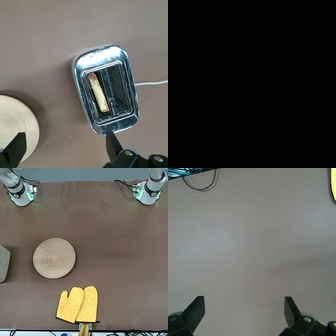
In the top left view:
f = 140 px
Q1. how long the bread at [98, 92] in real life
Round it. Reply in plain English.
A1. The actual length of the bread at [98, 92] is close to 0.12 m.

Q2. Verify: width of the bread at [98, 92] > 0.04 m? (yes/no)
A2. No.

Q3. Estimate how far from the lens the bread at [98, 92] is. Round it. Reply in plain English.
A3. Looking through the camera, the bread at [98, 92] is about 0.37 m away.

